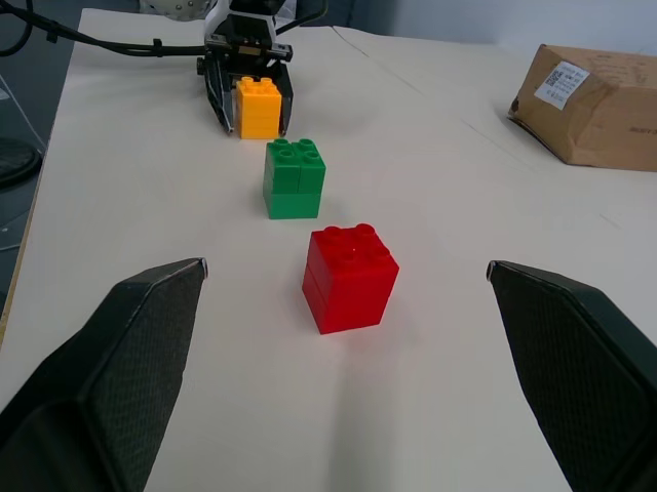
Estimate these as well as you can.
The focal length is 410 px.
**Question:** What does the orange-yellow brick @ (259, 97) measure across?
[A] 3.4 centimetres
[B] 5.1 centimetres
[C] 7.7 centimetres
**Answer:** A

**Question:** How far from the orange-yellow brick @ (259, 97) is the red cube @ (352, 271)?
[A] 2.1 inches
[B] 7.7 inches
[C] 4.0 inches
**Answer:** B

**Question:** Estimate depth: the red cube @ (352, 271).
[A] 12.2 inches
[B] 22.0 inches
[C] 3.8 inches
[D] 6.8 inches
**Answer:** D

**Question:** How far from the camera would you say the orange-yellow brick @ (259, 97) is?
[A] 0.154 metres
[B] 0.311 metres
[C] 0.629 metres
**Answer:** B

